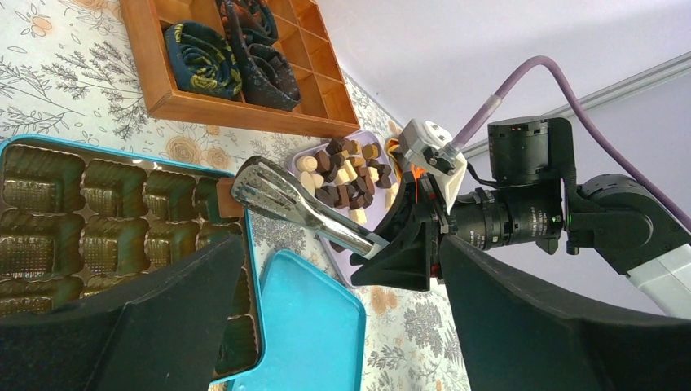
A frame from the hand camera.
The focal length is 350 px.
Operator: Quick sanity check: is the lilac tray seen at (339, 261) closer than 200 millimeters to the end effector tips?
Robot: Nope.
